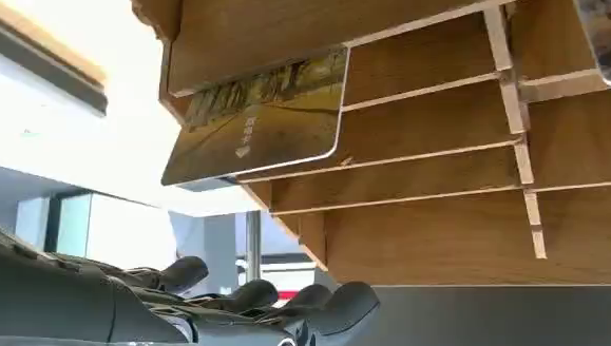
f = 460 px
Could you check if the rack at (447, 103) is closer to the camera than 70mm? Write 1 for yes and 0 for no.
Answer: 0
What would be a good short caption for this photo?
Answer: Robot hand near a slotted wooden holder
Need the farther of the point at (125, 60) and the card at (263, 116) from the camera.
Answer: point at (125, 60)
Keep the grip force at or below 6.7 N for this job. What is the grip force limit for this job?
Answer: The grip force limit is 6.7 N.
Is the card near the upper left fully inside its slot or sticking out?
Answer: It is sticking partly out of its slot.
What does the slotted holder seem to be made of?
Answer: Brown wood
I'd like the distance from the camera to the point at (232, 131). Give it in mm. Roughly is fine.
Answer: 127
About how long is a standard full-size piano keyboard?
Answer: About 1.2 metres
